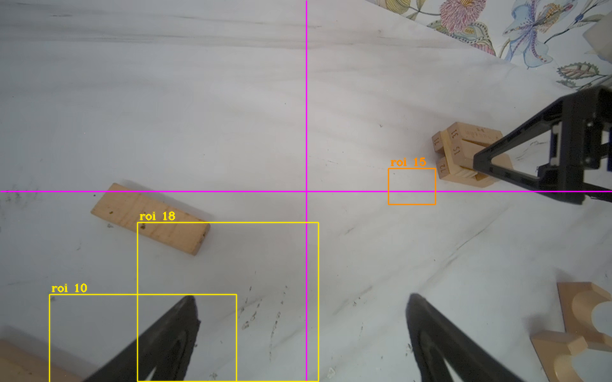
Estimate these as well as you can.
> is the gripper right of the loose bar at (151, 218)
Yep.
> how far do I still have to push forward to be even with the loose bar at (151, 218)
0.073 m ahead.
